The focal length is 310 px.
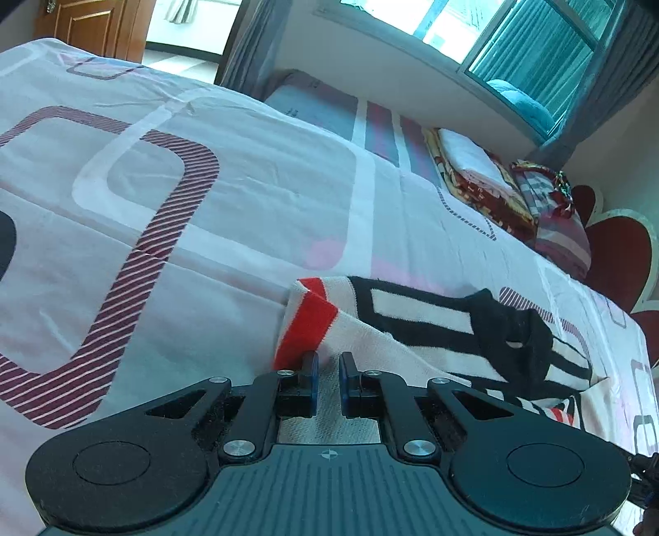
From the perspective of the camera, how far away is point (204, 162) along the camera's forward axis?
23.2 centimetres

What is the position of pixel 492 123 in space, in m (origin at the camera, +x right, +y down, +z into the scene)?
(0.990, -1.004, 1.511)

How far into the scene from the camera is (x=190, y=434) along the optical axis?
0.06 m

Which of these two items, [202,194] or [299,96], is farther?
[299,96]

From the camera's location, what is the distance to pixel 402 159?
1177mm

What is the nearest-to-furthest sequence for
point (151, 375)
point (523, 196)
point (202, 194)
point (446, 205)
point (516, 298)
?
1. point (151, 375)
2. point (202, 194)
3. point (516, 298)
4. point (446, 205)
5. point (523, 196)

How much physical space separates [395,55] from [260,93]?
755mm

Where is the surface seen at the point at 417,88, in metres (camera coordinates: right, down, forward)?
(0.489, -1.120, 1.423)

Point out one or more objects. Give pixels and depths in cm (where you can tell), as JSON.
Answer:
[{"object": "small knit sweater", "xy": [415, 321], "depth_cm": 22.1}, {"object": "bed sheet", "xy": [185, 214], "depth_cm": 19.7}, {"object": "red headboard", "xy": [618, 264]}]

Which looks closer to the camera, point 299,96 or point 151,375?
point 151,375

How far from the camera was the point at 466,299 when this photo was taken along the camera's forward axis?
0.27 metres

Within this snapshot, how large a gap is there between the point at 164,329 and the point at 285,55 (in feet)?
5.68

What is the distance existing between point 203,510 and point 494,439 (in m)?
0.06

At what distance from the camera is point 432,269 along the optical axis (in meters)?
0.28

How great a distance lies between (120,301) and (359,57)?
5.662ft

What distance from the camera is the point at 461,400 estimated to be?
8.4cm

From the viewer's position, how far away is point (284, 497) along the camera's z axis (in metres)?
0.05

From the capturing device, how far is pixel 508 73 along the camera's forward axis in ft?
7.09
